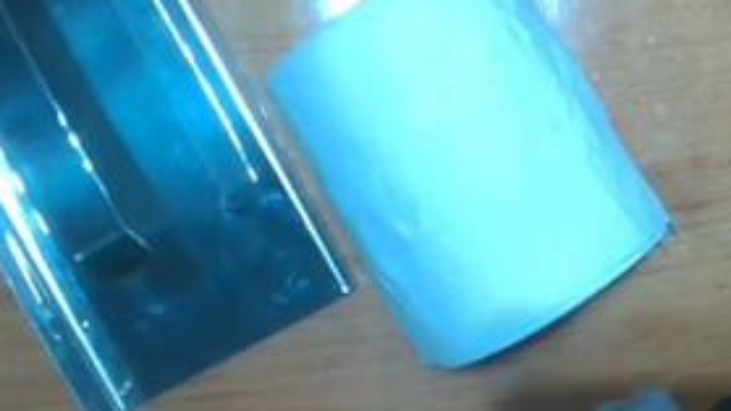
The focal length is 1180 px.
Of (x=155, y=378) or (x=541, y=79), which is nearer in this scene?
(x=541, y=79)

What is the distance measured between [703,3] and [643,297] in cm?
10.9

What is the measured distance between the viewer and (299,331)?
1.438 feet

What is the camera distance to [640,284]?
42.5 centimetres

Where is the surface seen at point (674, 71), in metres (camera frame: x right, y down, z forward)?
(0.112, -0.048, 0.420)

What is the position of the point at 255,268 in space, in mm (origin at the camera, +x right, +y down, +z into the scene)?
(-39, 22, 434)

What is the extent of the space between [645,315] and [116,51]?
213mm

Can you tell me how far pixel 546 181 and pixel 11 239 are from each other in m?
0.204

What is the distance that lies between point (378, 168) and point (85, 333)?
0.147 m

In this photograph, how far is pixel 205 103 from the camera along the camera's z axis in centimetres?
43.2

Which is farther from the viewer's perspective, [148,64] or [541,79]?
[148,64]

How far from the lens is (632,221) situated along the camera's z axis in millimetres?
360

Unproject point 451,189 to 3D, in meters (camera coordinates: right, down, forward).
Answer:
(0.026, -0.005, 0.350)

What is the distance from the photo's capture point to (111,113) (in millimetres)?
435

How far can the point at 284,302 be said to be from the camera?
0.433 meters

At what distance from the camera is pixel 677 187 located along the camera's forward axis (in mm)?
422

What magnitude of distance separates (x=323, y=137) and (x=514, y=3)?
72 mm

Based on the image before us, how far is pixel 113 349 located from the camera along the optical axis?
1.451 ft

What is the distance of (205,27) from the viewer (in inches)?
17.04

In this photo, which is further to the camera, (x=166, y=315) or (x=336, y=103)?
(x=166, y=315)

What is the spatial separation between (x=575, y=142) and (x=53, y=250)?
0.199 m
